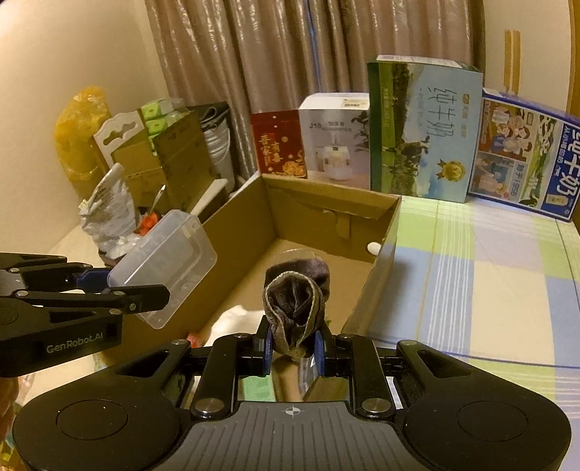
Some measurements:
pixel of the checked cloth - [483, 281]
